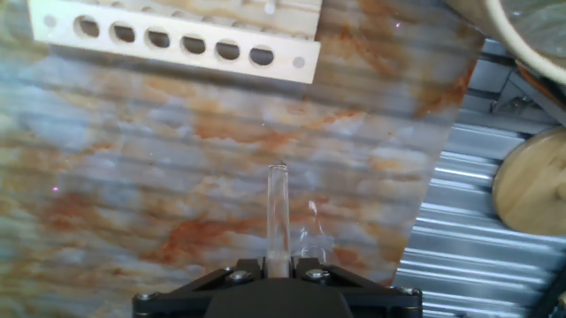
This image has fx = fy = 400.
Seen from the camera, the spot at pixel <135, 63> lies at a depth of 43 centimetres.
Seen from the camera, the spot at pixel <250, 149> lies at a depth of 48 centimetres.
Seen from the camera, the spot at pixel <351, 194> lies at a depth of 51 centimetres.
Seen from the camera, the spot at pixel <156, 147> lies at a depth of 48 centimetres.
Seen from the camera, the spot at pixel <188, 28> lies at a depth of 33 centimetres.
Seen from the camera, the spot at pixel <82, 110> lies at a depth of 46 centimetres.
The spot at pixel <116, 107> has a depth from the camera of 45 centimetres.
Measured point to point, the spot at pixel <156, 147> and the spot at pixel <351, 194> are 25 centimetres apart.
